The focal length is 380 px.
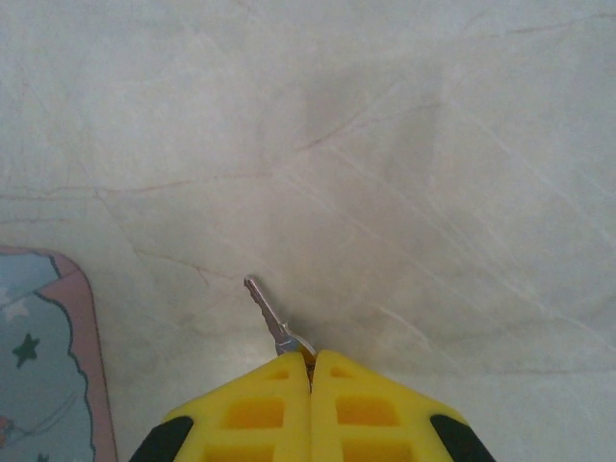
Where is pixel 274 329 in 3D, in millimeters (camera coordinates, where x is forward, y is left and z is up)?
(97, 7, -25)

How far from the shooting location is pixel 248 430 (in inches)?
2.38

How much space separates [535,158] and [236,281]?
7.3 cm

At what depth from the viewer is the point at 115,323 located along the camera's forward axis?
0.106 meters

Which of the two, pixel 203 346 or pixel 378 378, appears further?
pixel 203 346

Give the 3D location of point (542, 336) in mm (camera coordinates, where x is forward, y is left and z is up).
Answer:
(88, -56, -24)

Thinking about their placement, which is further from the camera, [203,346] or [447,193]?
[203,346]

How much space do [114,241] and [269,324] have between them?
4.6cm

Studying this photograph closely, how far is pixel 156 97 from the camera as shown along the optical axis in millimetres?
86

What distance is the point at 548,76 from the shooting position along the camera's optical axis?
0.073 m

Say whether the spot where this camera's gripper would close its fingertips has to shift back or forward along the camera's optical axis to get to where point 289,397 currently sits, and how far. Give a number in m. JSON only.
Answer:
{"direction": "back", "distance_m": 0.022}

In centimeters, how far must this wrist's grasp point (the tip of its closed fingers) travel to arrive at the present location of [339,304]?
1.9

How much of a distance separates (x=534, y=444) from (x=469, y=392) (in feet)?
0.073

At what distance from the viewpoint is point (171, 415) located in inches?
2.59

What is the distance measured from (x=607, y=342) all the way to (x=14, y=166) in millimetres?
151

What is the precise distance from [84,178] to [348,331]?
77 mm

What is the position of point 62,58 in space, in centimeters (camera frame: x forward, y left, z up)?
(8.7, 5.6, 4.0)

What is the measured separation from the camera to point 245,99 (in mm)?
83

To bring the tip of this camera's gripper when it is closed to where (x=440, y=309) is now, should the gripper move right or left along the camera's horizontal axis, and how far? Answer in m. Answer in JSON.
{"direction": "right", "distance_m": 0.031}

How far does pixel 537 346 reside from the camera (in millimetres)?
89

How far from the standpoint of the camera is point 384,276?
9.0 cm

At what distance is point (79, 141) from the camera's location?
0.302 ft

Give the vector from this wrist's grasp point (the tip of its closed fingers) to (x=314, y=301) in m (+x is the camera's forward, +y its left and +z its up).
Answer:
(0.001, -0.001, 0.018)

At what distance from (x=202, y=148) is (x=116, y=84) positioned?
25 millimetres
